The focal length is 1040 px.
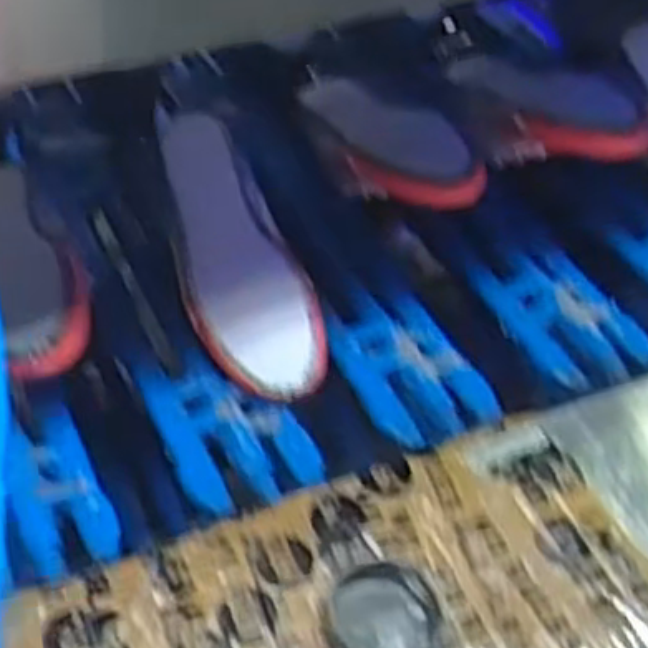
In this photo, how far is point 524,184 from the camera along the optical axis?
2.904 ft

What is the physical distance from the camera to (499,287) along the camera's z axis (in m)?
0.832

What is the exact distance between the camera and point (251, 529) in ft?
2.004

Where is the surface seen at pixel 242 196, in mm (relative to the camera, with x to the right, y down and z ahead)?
(-60, -93, 747)

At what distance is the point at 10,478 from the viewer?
642mm

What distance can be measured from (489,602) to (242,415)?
19.9cm

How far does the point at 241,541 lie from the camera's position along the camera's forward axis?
0.605 meters

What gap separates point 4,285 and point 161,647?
9.52 inches

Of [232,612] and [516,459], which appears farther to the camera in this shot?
[516,459]

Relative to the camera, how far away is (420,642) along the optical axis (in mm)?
583

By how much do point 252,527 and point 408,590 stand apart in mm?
94

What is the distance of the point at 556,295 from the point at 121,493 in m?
0.395

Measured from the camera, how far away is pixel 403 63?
1.052 meters

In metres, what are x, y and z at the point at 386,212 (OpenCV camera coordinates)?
(0.052, -0.094, 0.878)

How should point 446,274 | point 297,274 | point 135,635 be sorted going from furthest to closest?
point 446,274 → point 297,274 → point 135,635

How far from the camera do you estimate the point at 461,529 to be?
0.638 metres

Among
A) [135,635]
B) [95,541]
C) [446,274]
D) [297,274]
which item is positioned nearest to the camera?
[135,635]

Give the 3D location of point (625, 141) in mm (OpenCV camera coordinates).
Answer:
(226, -139, 798)

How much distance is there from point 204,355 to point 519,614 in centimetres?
27.0

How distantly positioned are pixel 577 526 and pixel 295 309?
0.225 m

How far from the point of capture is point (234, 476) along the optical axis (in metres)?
0.674

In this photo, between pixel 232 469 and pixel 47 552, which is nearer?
pixel 47 552

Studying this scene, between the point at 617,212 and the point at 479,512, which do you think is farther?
the point at 617,212
